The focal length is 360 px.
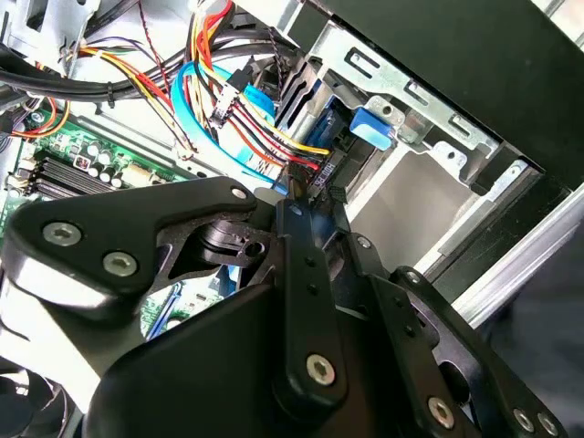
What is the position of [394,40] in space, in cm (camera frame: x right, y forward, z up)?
(3.4, 11.5, 5.7)

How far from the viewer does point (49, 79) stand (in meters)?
0.200

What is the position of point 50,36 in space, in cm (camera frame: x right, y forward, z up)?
(-13.8, 20.6, 10.4)

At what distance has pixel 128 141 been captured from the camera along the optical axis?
0.292 meters

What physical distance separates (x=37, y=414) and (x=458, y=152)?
388mm

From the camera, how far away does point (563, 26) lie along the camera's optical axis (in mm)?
284

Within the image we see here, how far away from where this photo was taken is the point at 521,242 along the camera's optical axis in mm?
160

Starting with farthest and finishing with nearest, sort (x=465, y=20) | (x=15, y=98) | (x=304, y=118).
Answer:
(x=15, y=98) → (x=304, y=118) → (x=465, y=20)

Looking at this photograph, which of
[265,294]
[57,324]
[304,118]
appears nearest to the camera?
[57,324]

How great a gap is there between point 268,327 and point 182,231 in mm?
34

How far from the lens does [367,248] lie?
12.6 cm

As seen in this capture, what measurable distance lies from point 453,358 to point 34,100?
29.3 centimetres

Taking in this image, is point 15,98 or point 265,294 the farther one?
point 15,98

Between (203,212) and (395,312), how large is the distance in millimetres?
56

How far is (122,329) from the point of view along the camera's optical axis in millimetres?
69

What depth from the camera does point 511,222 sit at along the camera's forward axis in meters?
0.155

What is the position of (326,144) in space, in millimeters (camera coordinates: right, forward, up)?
(15, 154, 31)

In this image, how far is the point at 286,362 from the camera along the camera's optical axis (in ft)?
0.211

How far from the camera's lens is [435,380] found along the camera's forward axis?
7.4cm

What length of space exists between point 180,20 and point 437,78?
20.6 centimetres

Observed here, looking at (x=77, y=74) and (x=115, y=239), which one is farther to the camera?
(x=77, y=74)

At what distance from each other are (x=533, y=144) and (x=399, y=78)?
0.198 ft

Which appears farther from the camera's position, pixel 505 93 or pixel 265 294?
pixel 505 93
